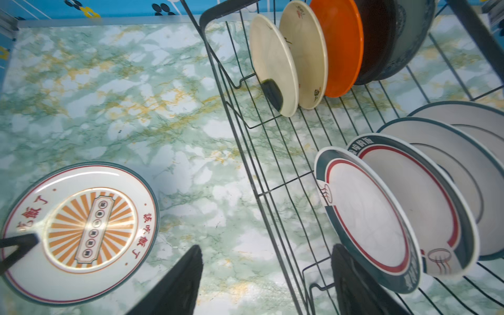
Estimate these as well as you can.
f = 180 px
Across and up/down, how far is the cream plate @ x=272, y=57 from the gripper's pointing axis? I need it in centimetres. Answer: 1.4 centimetres right, then 9.2 centimetres up
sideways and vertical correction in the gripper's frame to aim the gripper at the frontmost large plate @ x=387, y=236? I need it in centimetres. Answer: 14.8 centimetres right, then 8.8 centimetres down
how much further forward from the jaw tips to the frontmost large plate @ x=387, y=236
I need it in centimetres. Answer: 8.5 centimetres
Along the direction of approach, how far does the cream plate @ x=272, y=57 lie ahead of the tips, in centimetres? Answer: 26.0 centimetres
